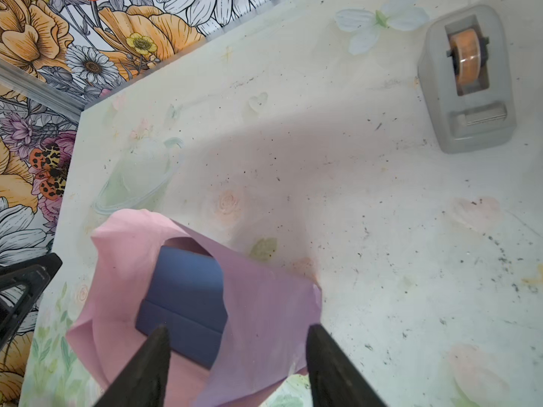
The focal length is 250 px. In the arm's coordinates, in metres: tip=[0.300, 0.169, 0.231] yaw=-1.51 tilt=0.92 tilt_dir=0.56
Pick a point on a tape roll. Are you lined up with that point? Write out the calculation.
Tape roll: pixel (464, 41)
Spot straight below the gripper: (344, 299)
Error right in the image ~ 0.136 m
Error up in the image ~ 0.207 m
Image right, in the arm's axes = (cos(yaw), sin(yaw)) = (cos(-1.51), sin(-1.51)) = (0.061, -0.998)
Image up, in the arm's axes = (-sin(yaw), cos(yaw)) = (0.998, 0.061)
Move = error right * image right + error up * image up = 0.136 * (0.061, -0.998) + 0.207 * (0.998, 0.061) = (0.215, -0.123) m
New position = tip + move = (0.300, 0.169) + (0.215, -0.123) = (0.515, 0.046) m
Distance to move = sqrt(0.215**2 + (-0.123)**2) = 0.248 m
Lined up (within 0.02 m)? 0.248 >= 0.02, so no
